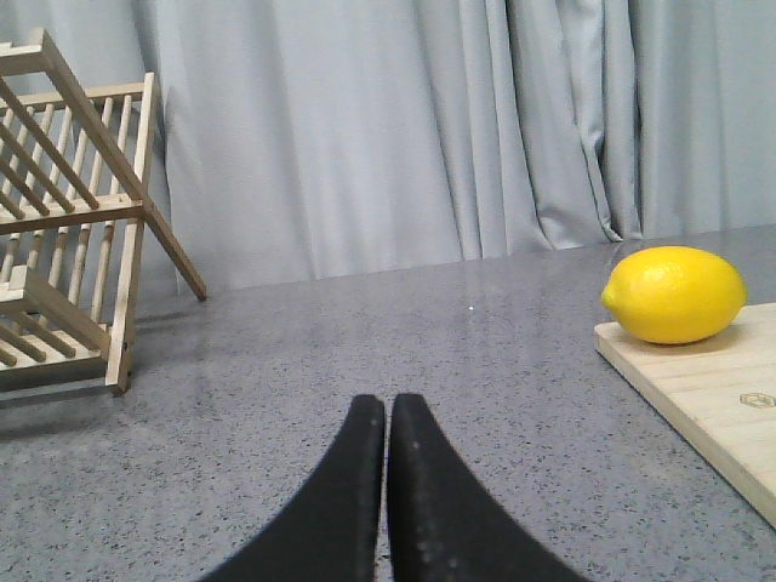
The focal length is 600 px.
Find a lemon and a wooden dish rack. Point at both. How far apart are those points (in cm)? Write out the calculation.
Lemon: at (674, 294), depth ≈ 37.1 cm
Wooden dish rack: at (66, 230), depth ≈ 57.3 cm
Gap in the image plane ≈ 48.5 cm
Depth gap = 57.3 - 37.1 = 20.2 cm
Total distance = sqrt(gap in the image plane^2 + depth gap^2) = sqrt(48.5^2 + 20.2^2) = 52.5 cm
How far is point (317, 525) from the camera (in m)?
0.07
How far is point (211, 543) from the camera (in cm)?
29.2
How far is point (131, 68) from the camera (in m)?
0.72
